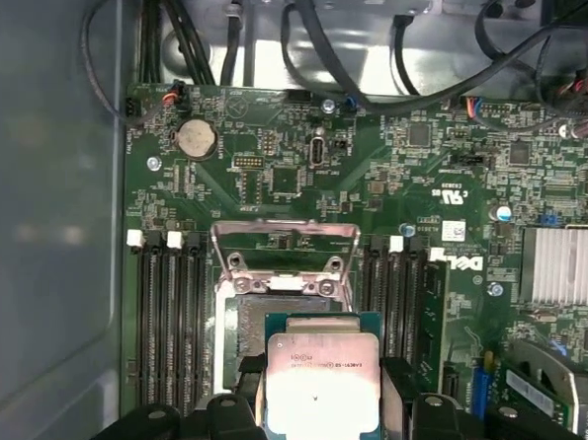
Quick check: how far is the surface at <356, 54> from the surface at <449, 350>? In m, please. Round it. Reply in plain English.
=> ~0.18m
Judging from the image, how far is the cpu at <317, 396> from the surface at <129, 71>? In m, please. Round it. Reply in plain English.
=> Close to 0.19m.
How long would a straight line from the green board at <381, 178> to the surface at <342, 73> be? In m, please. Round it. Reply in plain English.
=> Best guess: 0.07m.
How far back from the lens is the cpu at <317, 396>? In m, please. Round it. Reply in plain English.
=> Approximately 0.14m.
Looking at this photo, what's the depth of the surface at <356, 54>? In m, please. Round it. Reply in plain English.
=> Its depth is about 0.23m.
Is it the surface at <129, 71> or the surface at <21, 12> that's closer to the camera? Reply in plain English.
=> The nearer one is the surface at <21, 12>.
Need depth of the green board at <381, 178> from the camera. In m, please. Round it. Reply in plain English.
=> The depth is 0.22m.
